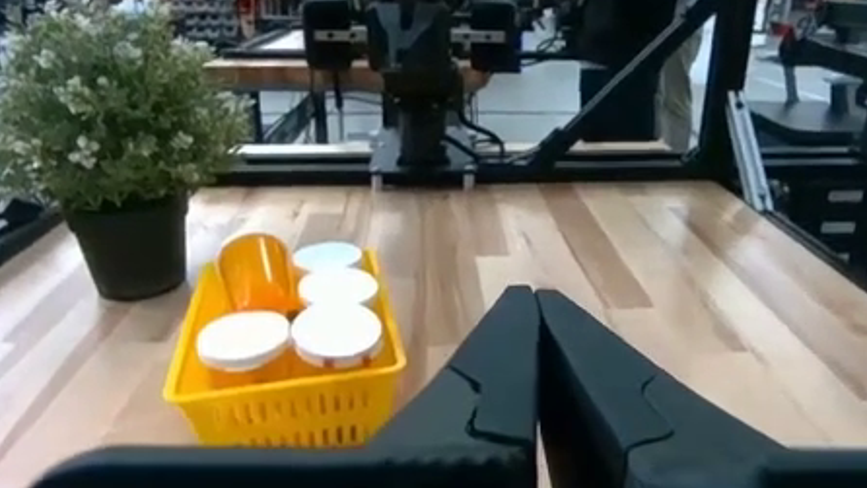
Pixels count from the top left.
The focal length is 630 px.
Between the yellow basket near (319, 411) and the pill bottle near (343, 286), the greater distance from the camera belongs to the pill bottle.
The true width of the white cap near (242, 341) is 4.6 centimetres.
